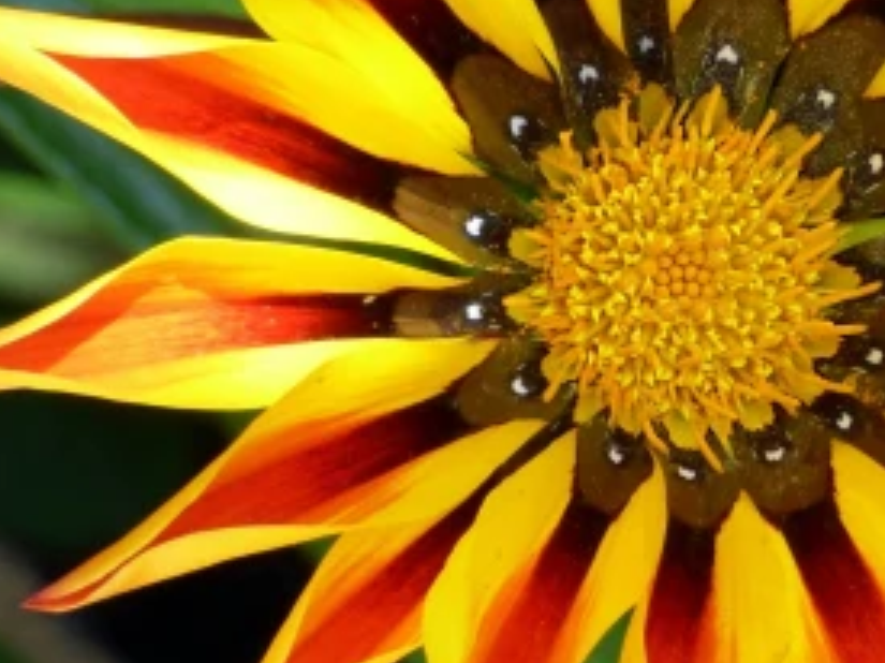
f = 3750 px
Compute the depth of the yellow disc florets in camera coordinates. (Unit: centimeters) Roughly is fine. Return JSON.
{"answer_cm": 20}
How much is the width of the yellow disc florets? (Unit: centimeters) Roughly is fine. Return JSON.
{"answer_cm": 2}
